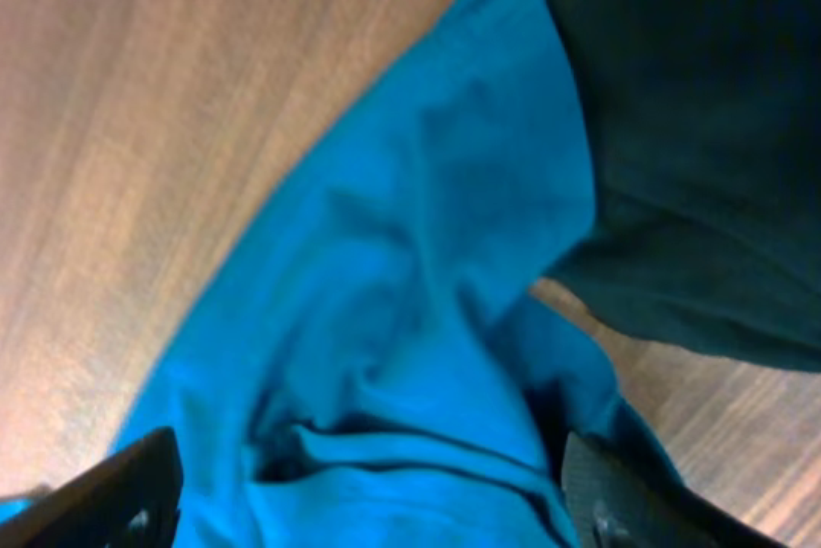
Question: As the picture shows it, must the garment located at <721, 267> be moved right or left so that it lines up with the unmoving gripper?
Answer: Left

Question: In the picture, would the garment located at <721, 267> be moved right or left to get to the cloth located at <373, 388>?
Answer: Left

